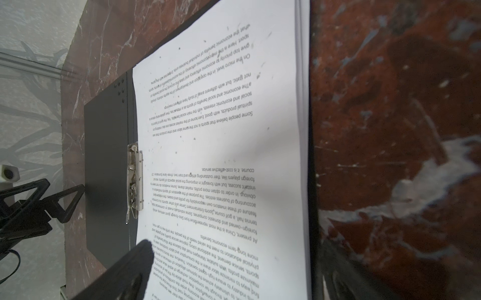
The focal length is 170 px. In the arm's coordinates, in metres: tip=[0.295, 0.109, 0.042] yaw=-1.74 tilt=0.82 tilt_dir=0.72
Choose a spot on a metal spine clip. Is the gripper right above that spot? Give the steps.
Metal spine clip: at (134, 154)
Spot straight below the gripper: (256, 231)
Offset right in the image: about -0.185 m
Offset up in the image: about 0.049 m
Image right, in the arm's axes = (cos(yaw), sin(yaw)) = (cos(-1.74), sin(-1.74)) = (-0.168, -0.986)
Image up, in the arm's axes = (-sin(yaw), cos(yaw)) = (0.986, -0.168)
Move = offset right * image right + offset up * image up = -0.185 * (-0.168, -0.986) + 0.049 * (0.986, -0.168) = (0.079, 0.174) m
New position = tip + move = (0.295, 0.109) + (0.079, 0.174) = (0.374, 0.283) m
Distance to move = sqrt(0.079^2 + 0.174^2) = 0.191 m
Lined up (within 0.02 m)? 0.191 >= 0.02, so no
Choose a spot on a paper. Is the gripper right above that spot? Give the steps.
Paper: at (221, 93)
Spot straight below the gripper: (256, 231)
Offset right in the image: about -0.031 m
Offset up in the image: about 0.095 m
Image right, in the arm's axes = (cos(yaw), sin(yaw)) = (cos(-1.74), sin(-1.74)) = (-0.168, -0.986)
Image up, in the arm's axes = (-sin(yaw), cos(yaw)) = (0.986, -0.168)
Move = offset right * image right + offset up * image up = -0.031 * (-0.168, -0.986) + 0.095 * (0.986, -0.168) = (0.099, 0.015) m
New position = tip + move = (0.295, 0.109) + (0.099, 0.015) = (0.394, 0.124) m
Distance to move = sqrt(0.099^2 + 0.015^2) = 0.100 m
Lined up (within 0.02 m)? 0.100 >= 0.02, so no
